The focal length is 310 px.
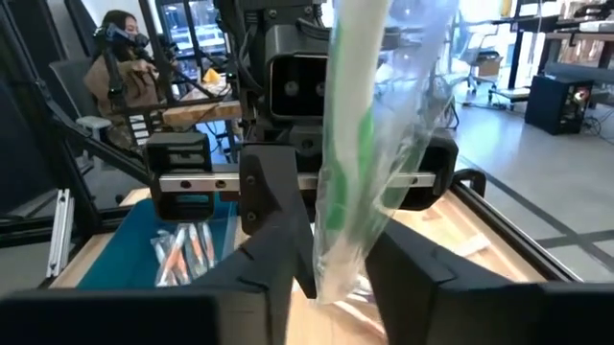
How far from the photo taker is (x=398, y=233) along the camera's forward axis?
83 mm

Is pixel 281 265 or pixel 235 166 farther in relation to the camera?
pixel 235 166

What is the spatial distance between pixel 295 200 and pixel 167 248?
1.504 ft

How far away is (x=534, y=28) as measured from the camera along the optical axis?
10.254 ft

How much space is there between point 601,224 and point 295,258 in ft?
7.586

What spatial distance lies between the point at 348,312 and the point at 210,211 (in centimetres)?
26.5

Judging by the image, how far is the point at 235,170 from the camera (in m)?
0.191

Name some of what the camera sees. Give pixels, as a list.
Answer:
- person (115, 47)
- clear wrapper (369, 144)

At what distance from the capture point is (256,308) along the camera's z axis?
0.052 m

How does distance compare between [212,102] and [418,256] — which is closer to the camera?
[418,256]

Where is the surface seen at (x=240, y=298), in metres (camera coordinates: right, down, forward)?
(-0.009, 0.018, 0.043)

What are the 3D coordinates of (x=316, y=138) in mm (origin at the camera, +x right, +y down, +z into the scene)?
(7, -18, 186)

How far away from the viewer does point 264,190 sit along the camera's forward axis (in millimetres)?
164

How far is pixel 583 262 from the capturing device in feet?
4.884

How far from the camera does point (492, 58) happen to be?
3.865 m

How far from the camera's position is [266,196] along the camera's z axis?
0.164 meters

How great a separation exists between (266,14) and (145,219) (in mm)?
496

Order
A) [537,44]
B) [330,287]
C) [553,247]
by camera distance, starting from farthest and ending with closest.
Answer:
[537,44] > [553,247] > [330,287]
